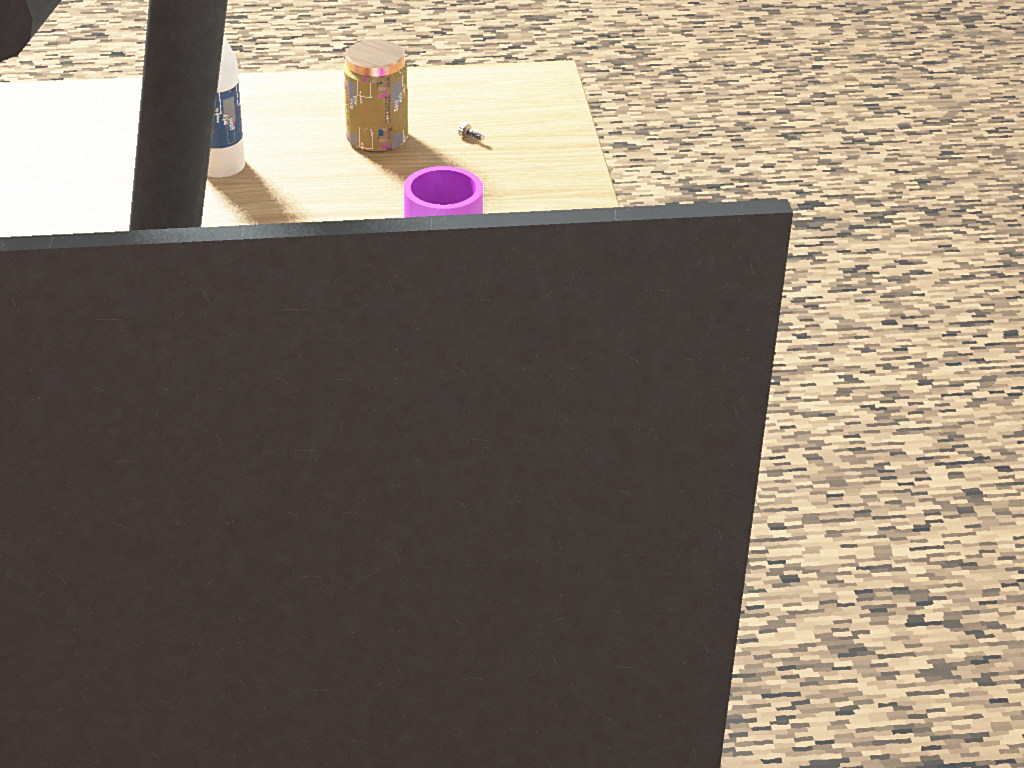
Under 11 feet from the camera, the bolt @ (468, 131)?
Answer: yes
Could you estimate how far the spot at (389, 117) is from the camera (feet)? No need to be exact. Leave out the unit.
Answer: 8
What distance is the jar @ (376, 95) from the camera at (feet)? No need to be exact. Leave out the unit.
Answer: 8
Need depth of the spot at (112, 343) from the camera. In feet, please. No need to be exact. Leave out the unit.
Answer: 5
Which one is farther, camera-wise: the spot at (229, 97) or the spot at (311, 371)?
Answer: spot at (229, 97)
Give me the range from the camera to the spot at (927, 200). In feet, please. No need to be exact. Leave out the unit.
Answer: 13
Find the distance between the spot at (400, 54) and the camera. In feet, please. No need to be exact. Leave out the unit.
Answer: 8
